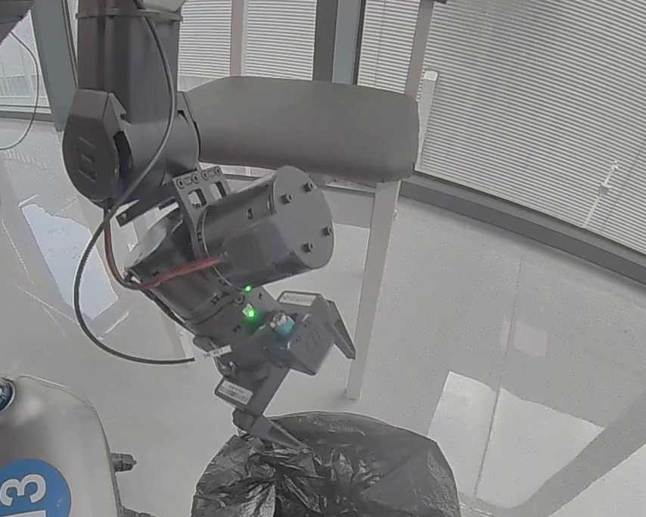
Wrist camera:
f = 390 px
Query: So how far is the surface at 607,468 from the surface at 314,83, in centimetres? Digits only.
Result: 86.8
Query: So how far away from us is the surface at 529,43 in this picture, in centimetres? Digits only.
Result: 93.4
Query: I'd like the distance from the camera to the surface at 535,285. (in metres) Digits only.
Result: 0.948
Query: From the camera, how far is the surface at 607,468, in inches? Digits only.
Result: 21.3
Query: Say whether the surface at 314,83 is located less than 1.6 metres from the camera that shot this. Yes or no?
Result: yes
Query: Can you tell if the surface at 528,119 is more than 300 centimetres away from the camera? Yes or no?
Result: no
